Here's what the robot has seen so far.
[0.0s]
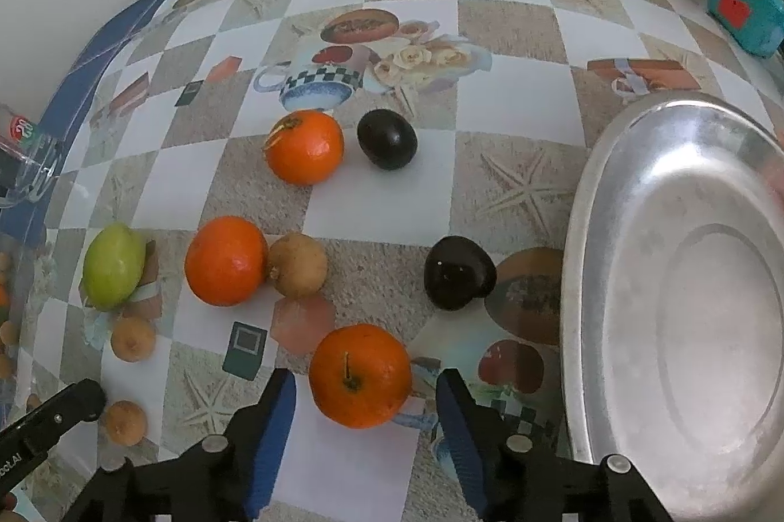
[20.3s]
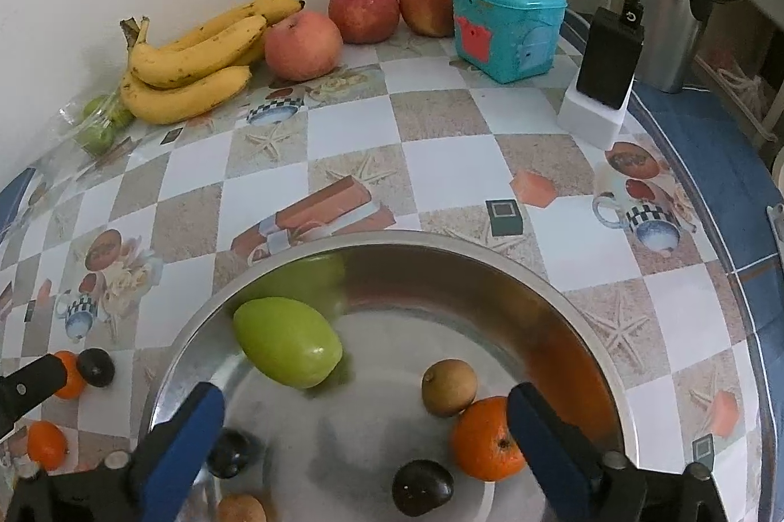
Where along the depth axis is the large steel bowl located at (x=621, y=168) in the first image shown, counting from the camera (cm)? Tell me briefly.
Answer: 11.1 cm or so.
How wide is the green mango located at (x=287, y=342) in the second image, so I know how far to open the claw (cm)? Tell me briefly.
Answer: Somewhere near 5.3 cm.
